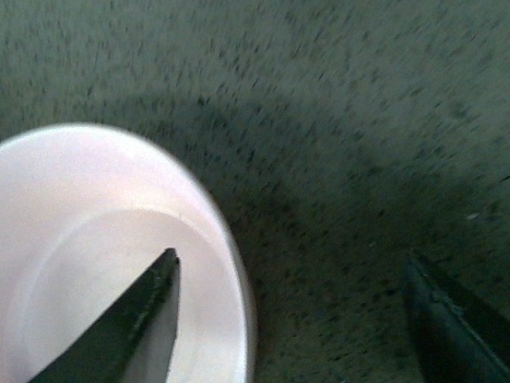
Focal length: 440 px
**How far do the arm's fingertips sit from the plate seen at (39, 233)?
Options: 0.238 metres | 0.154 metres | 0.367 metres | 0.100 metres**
0.100 metres

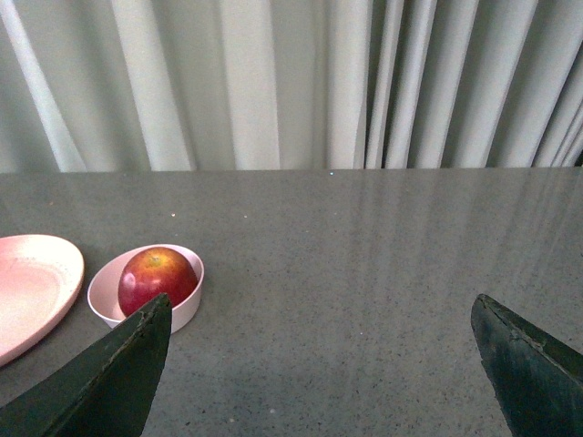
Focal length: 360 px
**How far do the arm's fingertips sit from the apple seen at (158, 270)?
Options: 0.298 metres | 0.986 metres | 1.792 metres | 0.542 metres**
0.298 metres

